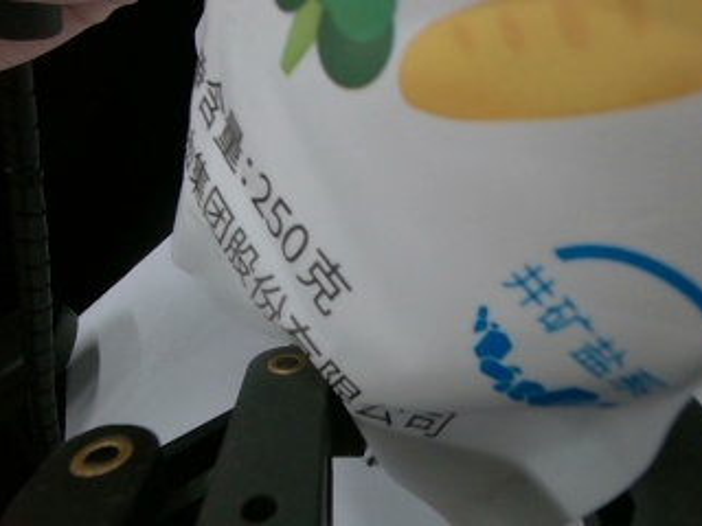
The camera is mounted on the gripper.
Which is farther away in this picture, the spot at (185, 367) or the spot at (374, 485)?
(a) the spot at (185, 367)
(b) the spot at (374, 485)
(a) the spot at (185, 367)
Is it the spot at (130, 299) or the spot at (152, 421) that's closer to the camera?
(a) the spot at (130, 299)
(b) the spot at (152, 421)
(b) the spot at (152, 421)
In terms of distance from the camera, does the spot at (115, 367) exceed the spot at (159, 281)?
(a) No
(b) Yes
(a) No
What distance separates the spot at (141, 290) from the spot at (115, 367)?
(a) 16.4 cm
(b) 11.0 cm
(c) 5.0 cm
(d) 7.4 cm
(d) 7.4 cm
